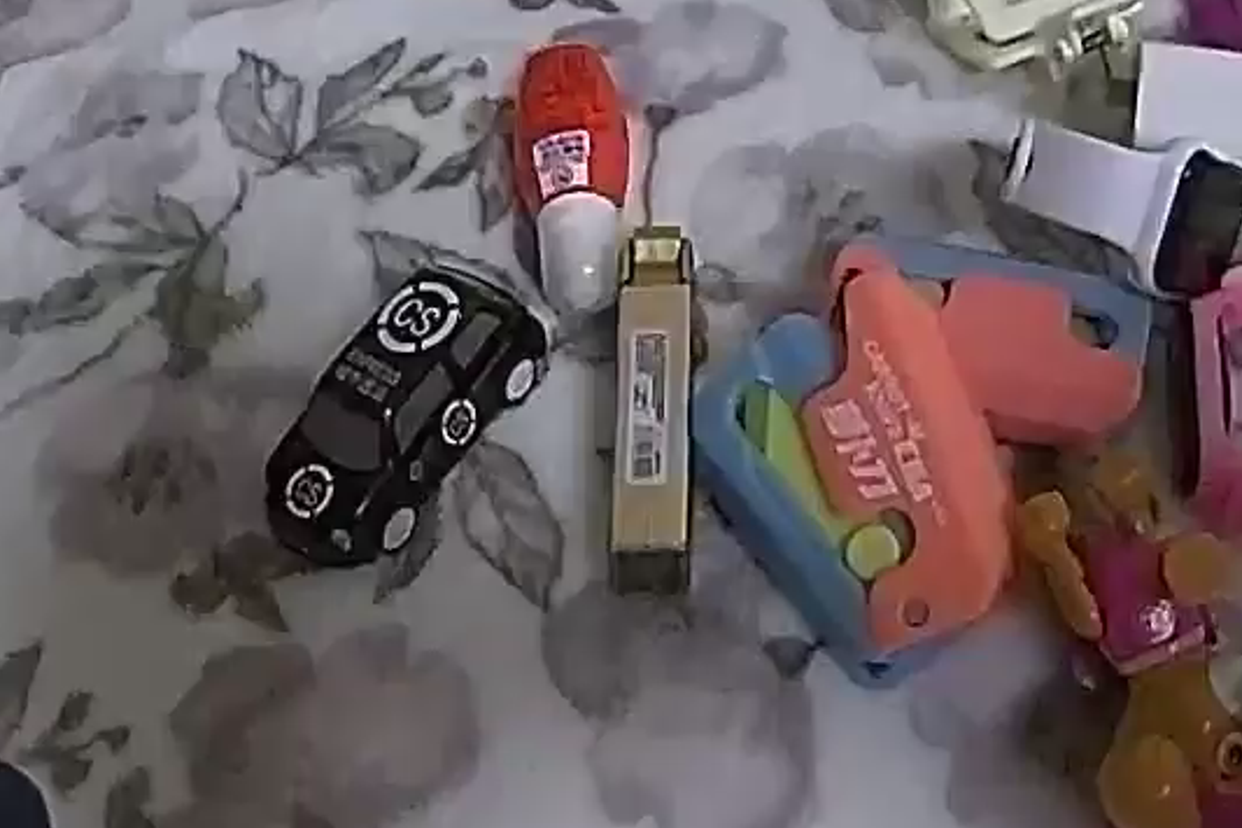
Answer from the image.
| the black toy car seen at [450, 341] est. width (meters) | 0.034 |
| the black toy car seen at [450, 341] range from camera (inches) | 11.9 |
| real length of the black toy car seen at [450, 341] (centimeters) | 7.4 |
